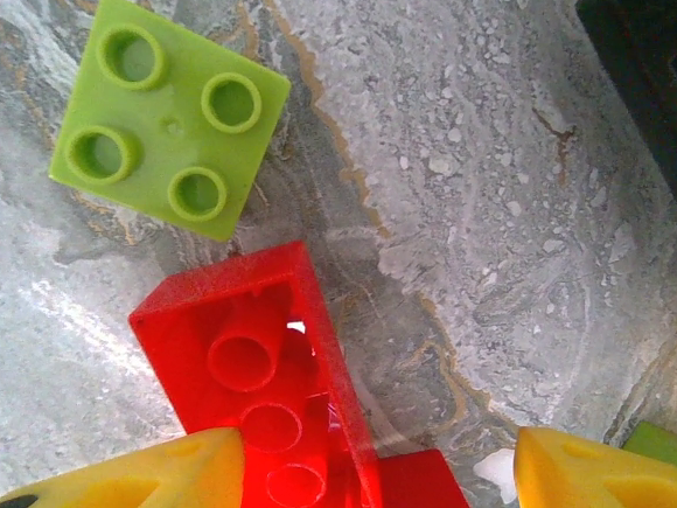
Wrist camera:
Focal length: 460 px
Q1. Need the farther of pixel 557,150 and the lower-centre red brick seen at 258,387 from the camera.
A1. Pixel 557,150

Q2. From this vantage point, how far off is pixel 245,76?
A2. 7.6 cm

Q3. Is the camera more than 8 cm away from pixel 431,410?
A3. Yes

